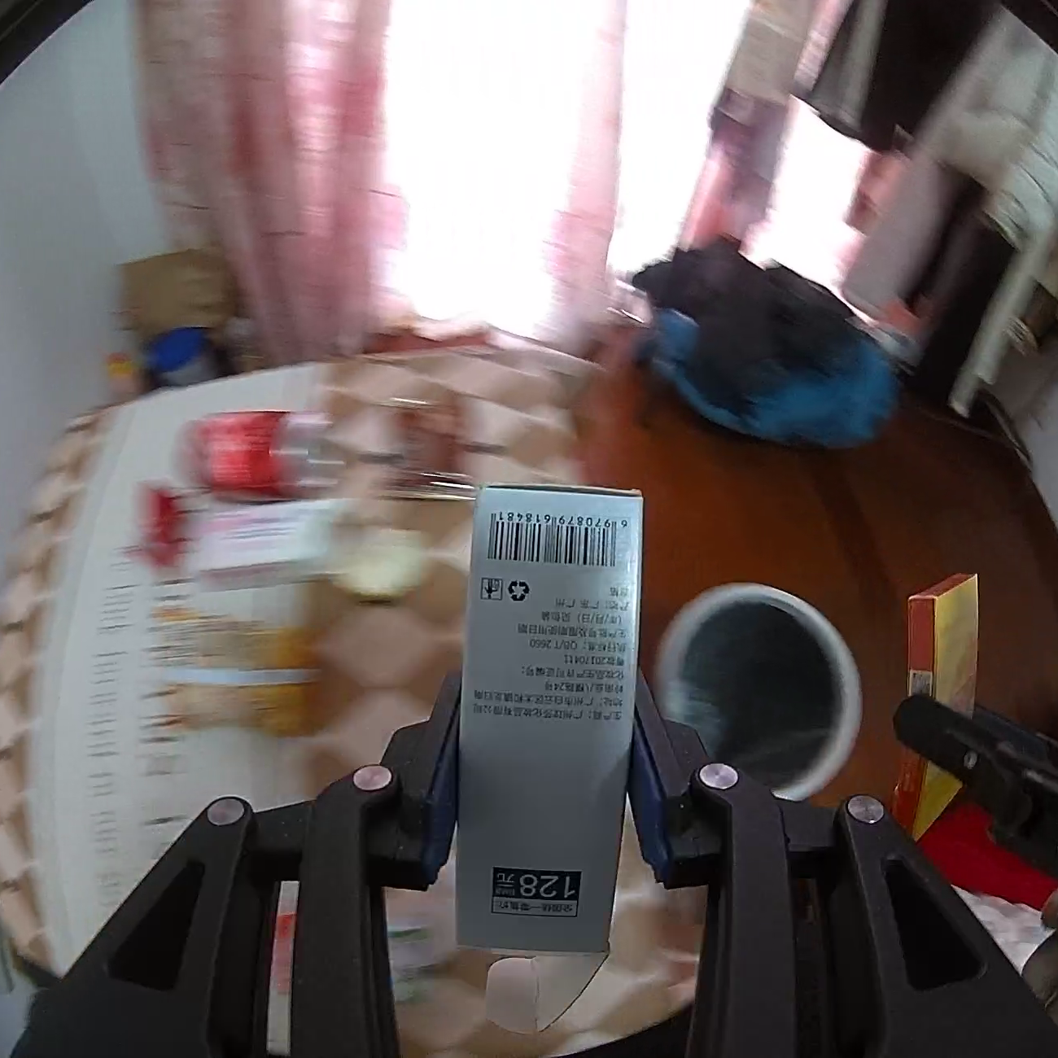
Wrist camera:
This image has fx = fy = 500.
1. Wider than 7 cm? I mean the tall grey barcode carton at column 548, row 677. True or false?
False.
